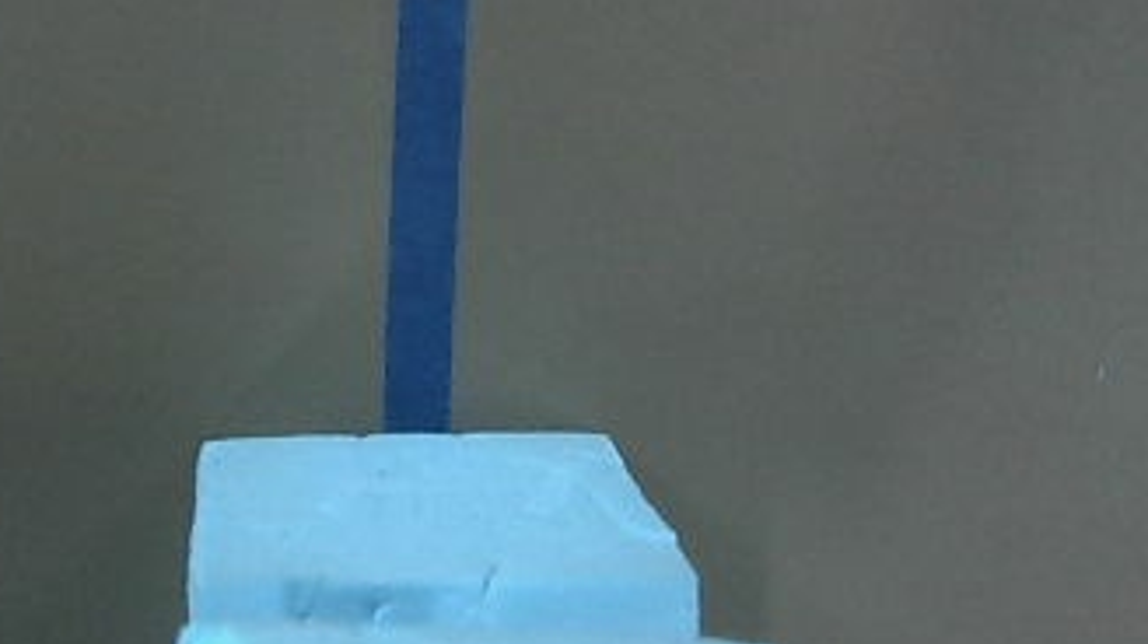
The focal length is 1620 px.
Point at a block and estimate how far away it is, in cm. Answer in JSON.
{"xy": [467, 533], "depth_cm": 20.2}
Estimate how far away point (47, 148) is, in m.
0.233
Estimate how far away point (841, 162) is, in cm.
23.7
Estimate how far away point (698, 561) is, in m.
0.249
